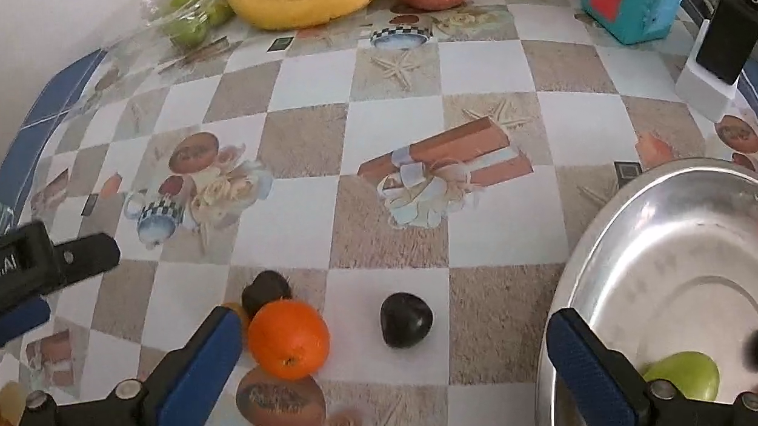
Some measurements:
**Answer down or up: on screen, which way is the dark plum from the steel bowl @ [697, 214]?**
Down.

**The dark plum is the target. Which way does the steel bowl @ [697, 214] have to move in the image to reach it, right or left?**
Left.

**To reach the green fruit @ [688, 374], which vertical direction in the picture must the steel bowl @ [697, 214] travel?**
Down.

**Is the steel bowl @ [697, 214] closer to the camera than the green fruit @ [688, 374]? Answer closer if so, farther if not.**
Farther.

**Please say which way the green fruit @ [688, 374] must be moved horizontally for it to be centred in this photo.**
Left.

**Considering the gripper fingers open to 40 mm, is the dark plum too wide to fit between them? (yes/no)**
No.

